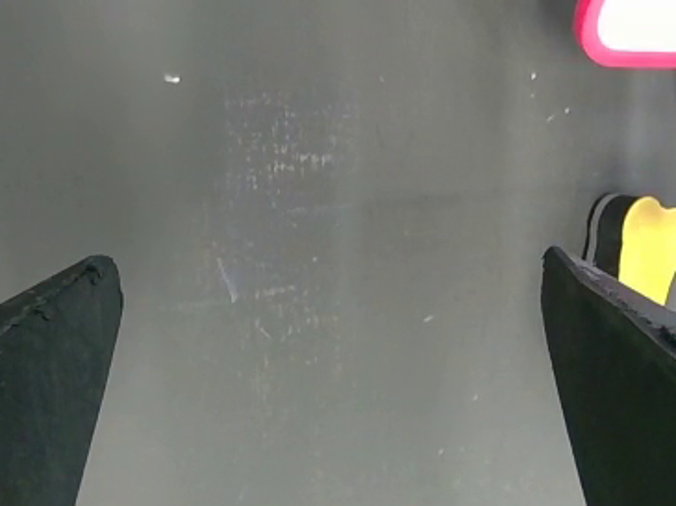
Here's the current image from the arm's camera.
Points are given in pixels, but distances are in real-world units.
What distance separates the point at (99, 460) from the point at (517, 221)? About 15.9 centimetres
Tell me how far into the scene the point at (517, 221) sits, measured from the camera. About 26.3 centimetres
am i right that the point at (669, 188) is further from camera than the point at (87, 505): Yes
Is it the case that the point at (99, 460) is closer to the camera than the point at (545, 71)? Yes
